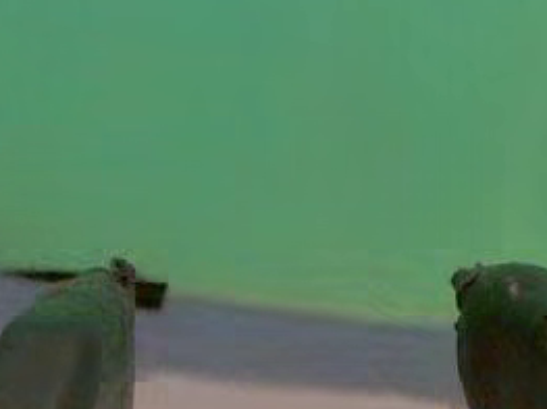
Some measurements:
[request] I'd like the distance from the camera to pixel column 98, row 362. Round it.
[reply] 7cm
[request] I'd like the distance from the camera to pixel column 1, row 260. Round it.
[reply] 39cm
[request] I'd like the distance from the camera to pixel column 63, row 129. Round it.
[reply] 36cm
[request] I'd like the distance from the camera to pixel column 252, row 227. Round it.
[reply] 36cm
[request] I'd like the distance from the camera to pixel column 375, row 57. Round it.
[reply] 33cm
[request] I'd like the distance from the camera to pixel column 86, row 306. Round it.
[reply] 8cm
